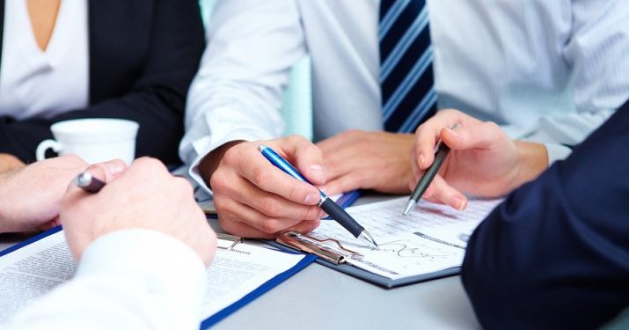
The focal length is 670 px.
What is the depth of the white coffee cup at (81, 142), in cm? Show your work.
Edge pixels: (37, 146), (135, 149)
True span ~ 13.7 cm
Span in the image = sqrt((135 - 37)**2 + (149 - 146)**2) = 98 px
Distance = focal length * true span / span in the image = 670 * 13.7 / 98 = 93.7 cm
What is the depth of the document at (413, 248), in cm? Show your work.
Edge pixels: (308, 234), (499, 202)
True span ~ 22.4 cm
Span in the image = sqrt((499 - 308)**2 + (234 - 202)**2) = 194 px
Distance = focal length * true span / span in the image = 670 * 22.4 / 194 = 77.4 cm
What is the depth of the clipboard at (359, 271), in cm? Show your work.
Edge pixels: (275, 249), (459, 268)
True span ~ 19.3 cm
Span in the image = sqrt((459 - 275)**2 + (268 - 249)**2) = 185 px
Distance = focal length * true span / span in the image = 670 * 19.3 / 185 = 69.9 cm
